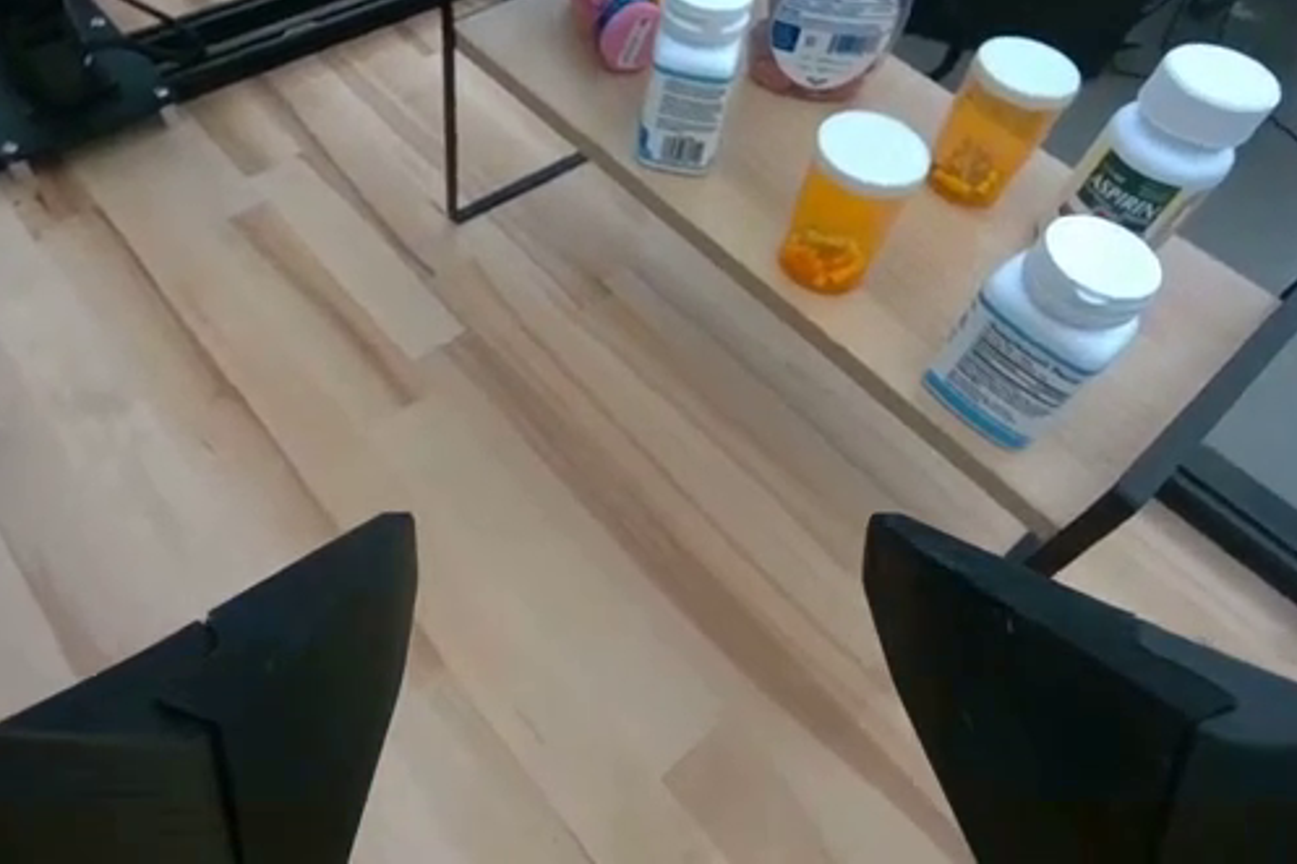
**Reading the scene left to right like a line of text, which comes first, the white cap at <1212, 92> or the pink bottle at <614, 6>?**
the pink bottle

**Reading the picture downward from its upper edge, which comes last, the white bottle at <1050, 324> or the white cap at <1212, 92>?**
the white bottle

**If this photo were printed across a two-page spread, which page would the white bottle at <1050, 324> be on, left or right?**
right

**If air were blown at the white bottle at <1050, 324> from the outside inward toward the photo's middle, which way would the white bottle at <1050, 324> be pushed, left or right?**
left

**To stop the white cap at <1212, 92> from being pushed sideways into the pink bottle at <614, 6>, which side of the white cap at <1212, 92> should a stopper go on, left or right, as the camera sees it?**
left

